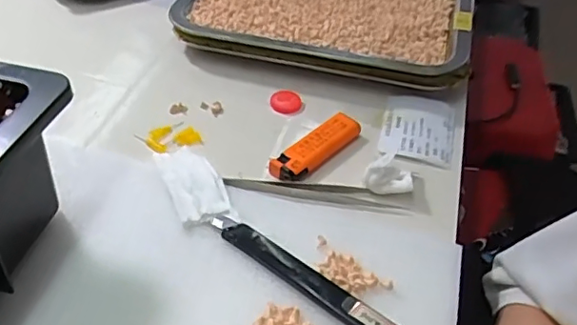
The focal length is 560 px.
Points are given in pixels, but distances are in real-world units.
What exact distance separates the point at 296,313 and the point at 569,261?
0.527 feet

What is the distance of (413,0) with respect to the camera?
0.541 metres

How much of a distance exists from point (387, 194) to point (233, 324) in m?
0.144

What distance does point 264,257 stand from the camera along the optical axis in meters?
0.341

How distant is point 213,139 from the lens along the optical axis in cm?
42.7

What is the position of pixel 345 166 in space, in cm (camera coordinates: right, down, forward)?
(4.1, 0.3, 40.6)

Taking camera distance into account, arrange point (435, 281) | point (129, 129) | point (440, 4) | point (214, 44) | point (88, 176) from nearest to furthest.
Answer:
1. point (435, 281)
2. point (88, 176)
3. point (129, 129)
4. point (214, 44)
5. point (440, 4)

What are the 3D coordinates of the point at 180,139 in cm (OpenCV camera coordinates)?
(-8.1, -1.7, 41.6)

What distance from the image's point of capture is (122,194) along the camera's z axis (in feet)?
1.211

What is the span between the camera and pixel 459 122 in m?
0.458

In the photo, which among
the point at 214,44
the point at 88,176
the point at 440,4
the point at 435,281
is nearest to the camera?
the point at 435,281

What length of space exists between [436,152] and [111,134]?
247 mm

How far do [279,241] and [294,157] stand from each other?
74mm

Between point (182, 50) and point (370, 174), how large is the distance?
209 mm

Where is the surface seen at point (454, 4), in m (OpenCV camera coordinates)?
(0.158, -0.150, 0.539)

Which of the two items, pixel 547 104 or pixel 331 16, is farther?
pixel 547 104

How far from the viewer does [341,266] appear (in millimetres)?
336

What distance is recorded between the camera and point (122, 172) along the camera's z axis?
38.4 cm

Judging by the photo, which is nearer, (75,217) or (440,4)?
(75,217)

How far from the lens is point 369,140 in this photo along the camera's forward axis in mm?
437

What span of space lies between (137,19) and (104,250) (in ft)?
0.941

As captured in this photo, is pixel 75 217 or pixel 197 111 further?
pixel 197 111

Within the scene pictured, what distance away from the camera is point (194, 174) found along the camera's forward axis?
38.3 cm
